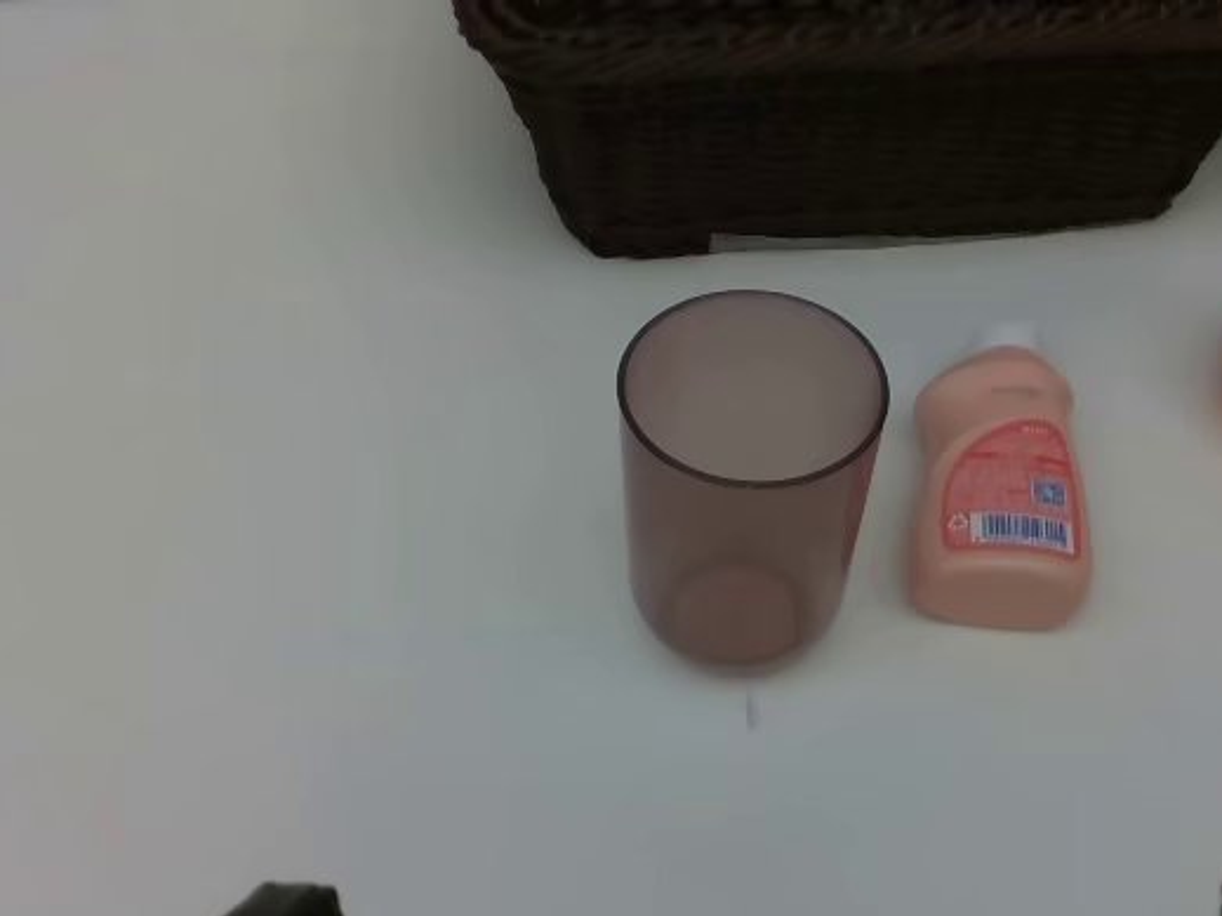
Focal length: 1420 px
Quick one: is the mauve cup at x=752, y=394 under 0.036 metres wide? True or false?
False.

